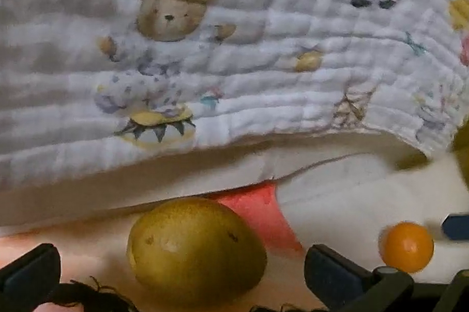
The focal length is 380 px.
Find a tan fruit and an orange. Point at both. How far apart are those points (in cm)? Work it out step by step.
Tan fruit: pixel (194, 254), depth: about 16.7 cm
Orange: pixel (407, 243), depth: about 20.5 cm
Difference across the image: about 13.5 cm
Depth difference = 20.5 - 16.7 = 3.8 cm
Distance = sqrt(difference across the image^2 + depth difference^2) = sqrt(13.5^2 + 3.8^2) = 14.0 cm
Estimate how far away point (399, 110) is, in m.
0.219
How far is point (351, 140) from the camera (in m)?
0.254
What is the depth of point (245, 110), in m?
0.175
